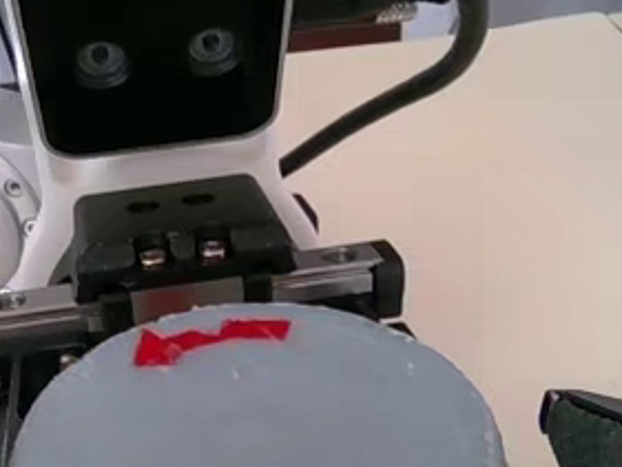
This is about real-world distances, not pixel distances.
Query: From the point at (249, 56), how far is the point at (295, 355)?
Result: Approx. 6.8 cm
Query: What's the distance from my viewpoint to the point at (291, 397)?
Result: Approx. 8.3 cm
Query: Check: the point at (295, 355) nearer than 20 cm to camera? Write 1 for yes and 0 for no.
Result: 1
